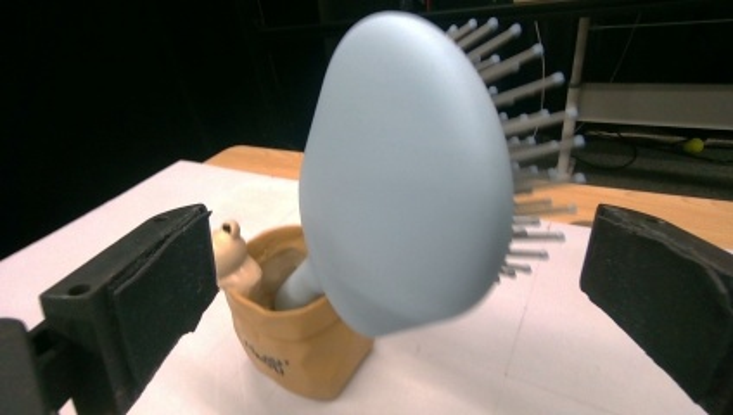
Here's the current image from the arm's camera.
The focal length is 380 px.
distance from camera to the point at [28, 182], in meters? 0.977 meters
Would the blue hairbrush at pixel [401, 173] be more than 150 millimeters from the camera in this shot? no
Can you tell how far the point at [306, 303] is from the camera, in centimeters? 19.0 centimeters
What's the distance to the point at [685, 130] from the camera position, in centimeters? 158.7 centimeters
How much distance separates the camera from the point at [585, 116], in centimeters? 141.0 centimeters
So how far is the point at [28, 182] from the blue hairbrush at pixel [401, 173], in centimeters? 125.2 centimeters
